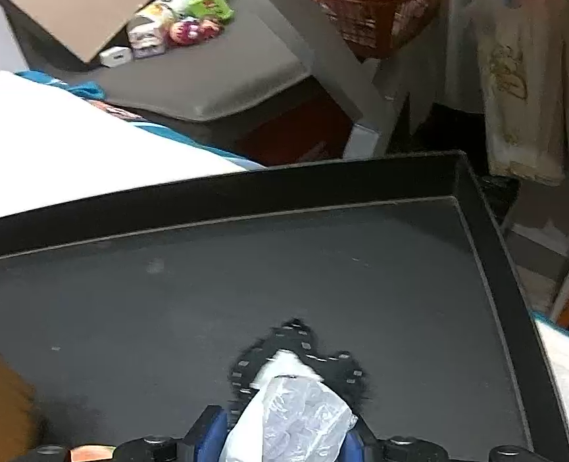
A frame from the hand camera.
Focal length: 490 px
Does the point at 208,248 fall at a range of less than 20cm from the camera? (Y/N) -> N
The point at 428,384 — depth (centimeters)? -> 21.7cm
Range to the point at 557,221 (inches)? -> 29.8in
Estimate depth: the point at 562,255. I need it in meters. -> 0.782m
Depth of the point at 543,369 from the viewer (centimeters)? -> 18.3cm
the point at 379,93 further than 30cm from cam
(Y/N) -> Y
